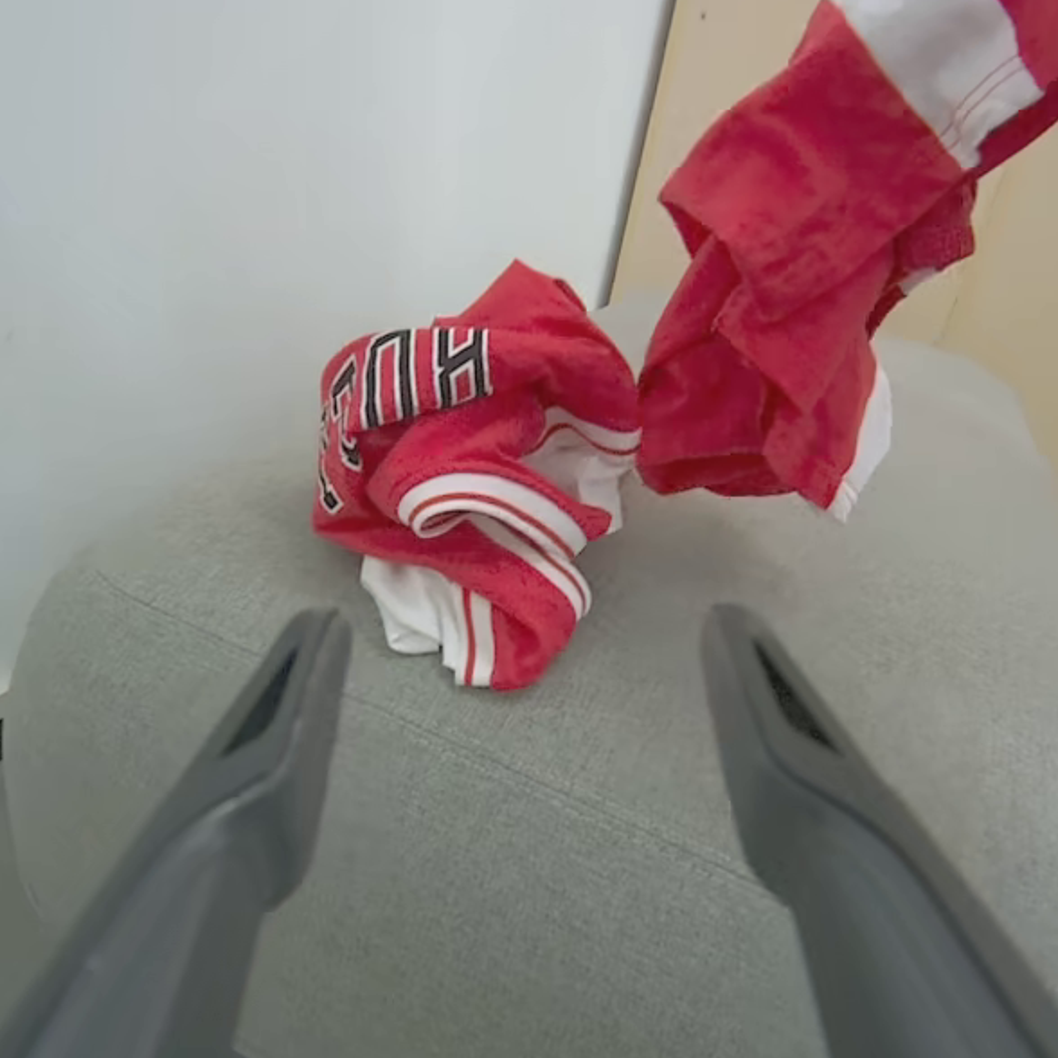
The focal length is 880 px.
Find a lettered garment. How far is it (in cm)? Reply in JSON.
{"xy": [465, 474], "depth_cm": 36.1}
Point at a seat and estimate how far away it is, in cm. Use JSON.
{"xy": [607, 905], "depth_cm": 33.1}
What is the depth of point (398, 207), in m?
0.985
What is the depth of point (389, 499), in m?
0.370
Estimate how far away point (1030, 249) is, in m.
1.320
